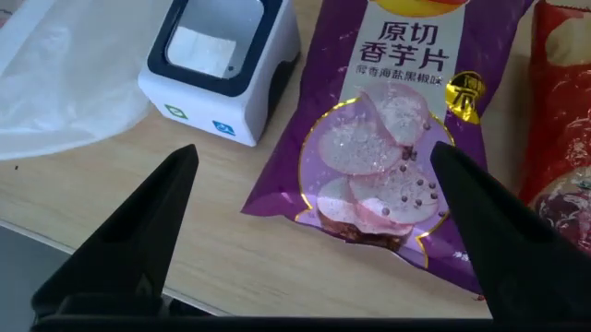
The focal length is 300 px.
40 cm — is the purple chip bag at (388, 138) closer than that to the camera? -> yes
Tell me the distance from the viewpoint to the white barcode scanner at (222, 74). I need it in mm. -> roughly 222 mm
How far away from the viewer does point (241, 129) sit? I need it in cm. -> roughly 23.3 cm
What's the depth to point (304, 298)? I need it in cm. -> roughly 22.7 cm
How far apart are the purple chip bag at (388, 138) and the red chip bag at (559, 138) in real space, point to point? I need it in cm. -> roughly 11.2 cm
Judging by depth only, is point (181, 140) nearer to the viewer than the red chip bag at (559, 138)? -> no
